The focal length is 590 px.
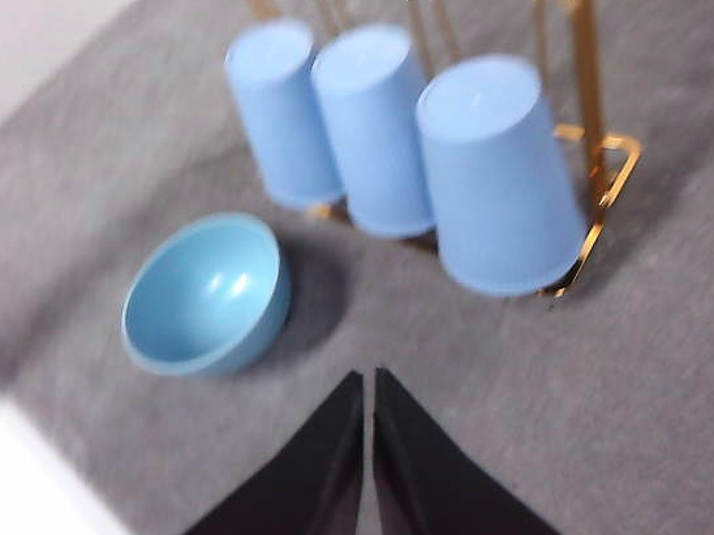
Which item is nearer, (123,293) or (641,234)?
(641,234)

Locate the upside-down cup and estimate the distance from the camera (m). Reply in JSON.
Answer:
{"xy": [499, 173], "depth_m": 0.263}

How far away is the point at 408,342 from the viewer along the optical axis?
1.237 ft

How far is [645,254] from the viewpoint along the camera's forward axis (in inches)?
13.63

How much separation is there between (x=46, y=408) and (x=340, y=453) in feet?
1.511

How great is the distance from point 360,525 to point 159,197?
1.212ft

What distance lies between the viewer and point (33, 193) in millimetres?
658

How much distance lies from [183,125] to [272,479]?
23.21 inches

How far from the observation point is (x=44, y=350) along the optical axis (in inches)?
20.06

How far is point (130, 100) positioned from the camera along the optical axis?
687 millimetres

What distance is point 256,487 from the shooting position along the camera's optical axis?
80 mm

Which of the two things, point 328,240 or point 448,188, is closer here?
point 448,188

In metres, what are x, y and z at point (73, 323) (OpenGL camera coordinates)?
(-0.244, -0.048, -0.514)

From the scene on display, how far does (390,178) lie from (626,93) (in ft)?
0.655

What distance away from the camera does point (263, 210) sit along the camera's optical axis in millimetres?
498

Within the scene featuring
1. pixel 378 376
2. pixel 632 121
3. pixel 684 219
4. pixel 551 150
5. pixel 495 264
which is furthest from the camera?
pixel 632 121

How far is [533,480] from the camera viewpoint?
0.306 metres

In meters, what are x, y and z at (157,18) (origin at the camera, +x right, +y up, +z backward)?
(-0.266, 0.332, -0.781)
